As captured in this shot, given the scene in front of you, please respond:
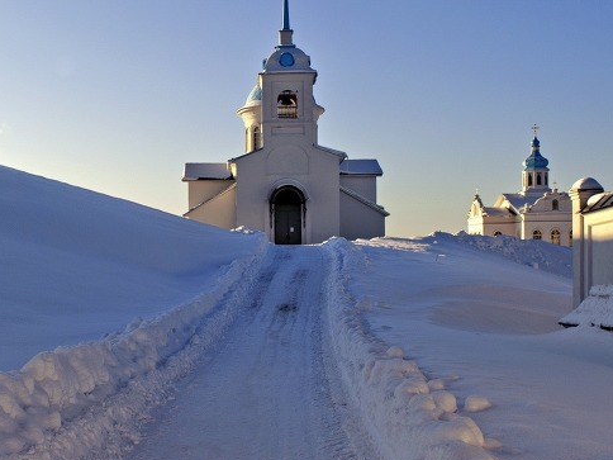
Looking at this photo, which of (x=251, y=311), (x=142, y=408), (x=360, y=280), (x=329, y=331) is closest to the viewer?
(x=142, y=408)

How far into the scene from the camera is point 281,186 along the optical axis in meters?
42.1

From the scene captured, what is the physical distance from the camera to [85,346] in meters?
9.24

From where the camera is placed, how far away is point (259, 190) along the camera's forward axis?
139 ft

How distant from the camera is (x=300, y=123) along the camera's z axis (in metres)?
42.6

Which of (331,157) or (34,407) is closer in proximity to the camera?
(34,407)

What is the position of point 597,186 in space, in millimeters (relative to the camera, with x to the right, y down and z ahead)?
(5583, -864, 16631)

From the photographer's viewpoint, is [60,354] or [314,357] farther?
[314,357]

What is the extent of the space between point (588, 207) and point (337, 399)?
30.1ft

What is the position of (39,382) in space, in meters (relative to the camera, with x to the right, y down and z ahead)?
(-2.51, 1.44, 7.50)

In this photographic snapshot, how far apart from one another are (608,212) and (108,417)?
433 inches

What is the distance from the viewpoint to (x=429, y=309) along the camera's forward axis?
16.8 m

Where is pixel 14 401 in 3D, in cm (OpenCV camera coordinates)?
(-248, 146, 673)

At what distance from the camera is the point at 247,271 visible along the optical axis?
2229 cm

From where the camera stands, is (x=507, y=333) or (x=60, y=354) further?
(x=507, y=333)

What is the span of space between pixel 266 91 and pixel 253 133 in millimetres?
9370

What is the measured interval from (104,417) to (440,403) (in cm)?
304

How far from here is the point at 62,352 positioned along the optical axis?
28.0 ft

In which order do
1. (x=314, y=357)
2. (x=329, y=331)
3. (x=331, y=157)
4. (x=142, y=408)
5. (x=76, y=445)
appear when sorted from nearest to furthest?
(x=76, y=445) < (x=142, y=408) < (x=314, y=357) < (x=329, y=331) < (x=331, y=157)

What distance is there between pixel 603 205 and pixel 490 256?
1920cm

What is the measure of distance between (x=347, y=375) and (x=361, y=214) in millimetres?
34264

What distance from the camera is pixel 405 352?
419 inches

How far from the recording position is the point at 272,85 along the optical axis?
141ft
